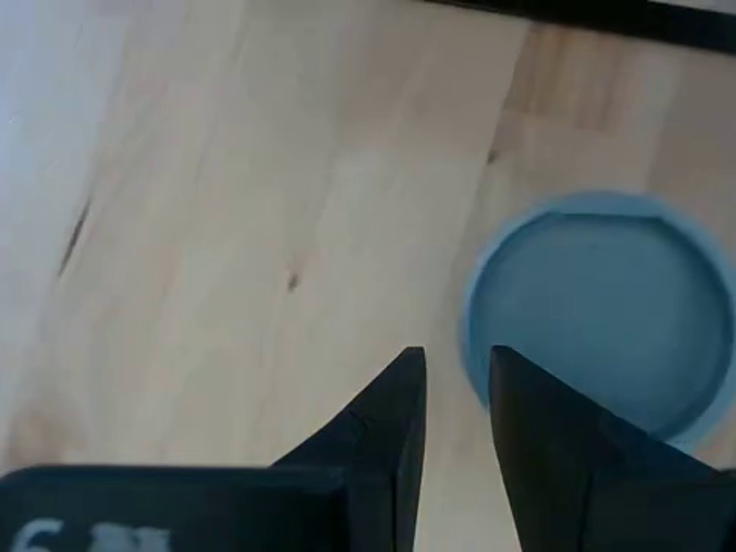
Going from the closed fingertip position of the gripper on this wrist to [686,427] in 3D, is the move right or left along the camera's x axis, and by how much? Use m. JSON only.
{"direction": "right", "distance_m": 0.064}

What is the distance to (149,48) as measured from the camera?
0.625 ft

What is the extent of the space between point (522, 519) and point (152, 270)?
15.2cm

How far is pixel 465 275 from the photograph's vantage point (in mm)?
154

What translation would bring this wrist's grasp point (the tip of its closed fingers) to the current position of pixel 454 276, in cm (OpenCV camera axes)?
(0.9, -2.0, 4.7)

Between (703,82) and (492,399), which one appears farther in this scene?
(703,82)

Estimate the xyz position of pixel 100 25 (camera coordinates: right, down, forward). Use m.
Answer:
(-0.101, -0.095, 0.197)

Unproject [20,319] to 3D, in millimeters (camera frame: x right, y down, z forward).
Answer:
(-131, 17, 197)

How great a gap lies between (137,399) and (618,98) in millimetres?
189

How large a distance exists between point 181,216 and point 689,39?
0.17 meters

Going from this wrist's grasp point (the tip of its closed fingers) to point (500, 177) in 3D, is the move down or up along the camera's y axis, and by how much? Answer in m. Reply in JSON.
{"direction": "up", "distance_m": 0.051}

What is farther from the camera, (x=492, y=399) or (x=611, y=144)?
(x=611, y=144)

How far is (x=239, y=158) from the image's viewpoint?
17.7cm

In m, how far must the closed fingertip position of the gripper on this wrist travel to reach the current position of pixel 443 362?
0.05

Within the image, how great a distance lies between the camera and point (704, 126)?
138 mm

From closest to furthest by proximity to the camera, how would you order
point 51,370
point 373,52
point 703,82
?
1. point 703,82
2. point 373,52
3. point 51,370

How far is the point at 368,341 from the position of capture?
0.16m

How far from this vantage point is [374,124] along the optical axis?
165 millimetres

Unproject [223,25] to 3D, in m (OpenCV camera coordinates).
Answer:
(-0.052, -0.090, 0.183)

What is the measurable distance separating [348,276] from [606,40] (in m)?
0.11

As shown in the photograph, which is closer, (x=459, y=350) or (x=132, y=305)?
(x=459, y=350)

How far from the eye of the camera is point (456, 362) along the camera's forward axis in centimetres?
15.3

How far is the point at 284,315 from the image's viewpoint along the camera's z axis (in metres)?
0.17

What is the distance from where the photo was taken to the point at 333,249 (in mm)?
166

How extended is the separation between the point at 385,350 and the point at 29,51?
7.23 inches

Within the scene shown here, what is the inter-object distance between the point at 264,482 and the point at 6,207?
21.7cm

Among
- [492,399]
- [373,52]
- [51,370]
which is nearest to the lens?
[492,399]
